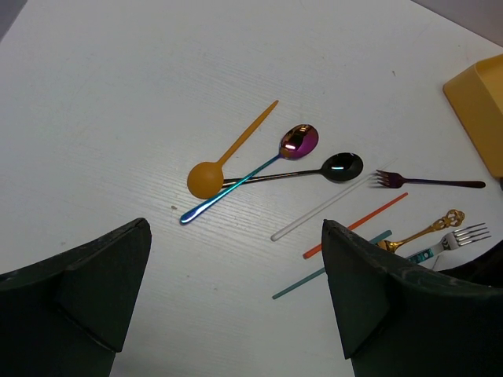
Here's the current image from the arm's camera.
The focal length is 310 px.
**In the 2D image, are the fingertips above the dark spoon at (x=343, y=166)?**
No.

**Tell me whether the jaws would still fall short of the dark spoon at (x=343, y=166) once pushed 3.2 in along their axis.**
Yes

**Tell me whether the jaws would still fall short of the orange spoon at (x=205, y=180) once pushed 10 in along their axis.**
No

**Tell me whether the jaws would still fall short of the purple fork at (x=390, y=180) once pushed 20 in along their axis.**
No

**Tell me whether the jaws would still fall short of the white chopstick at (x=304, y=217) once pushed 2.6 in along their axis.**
Yes

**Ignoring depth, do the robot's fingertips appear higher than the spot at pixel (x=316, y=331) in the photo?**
Yes.

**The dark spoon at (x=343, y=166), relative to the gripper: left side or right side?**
Easy: right.

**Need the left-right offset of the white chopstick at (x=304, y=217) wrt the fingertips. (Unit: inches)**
Close to 3.1 in right.

